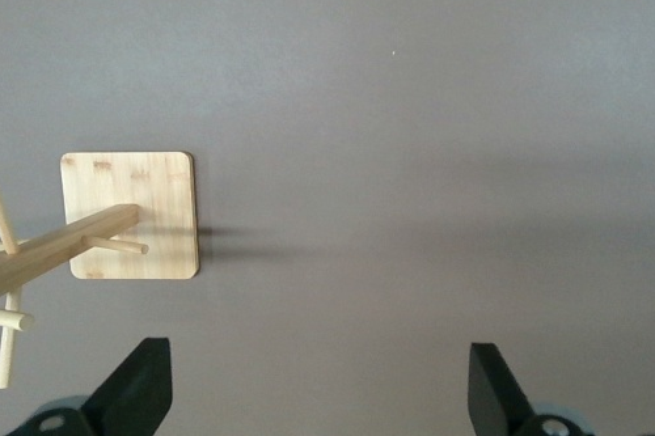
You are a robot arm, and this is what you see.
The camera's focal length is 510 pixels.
How far must I translate sideways so my jaws align with the wooden peg at [129, 246] in mm? -> 199 mm to the left.
find the forward offset of the wooden peg at [129, 246] from the fingertips along the gripper's axis
Use mm. -> About 306 mm.
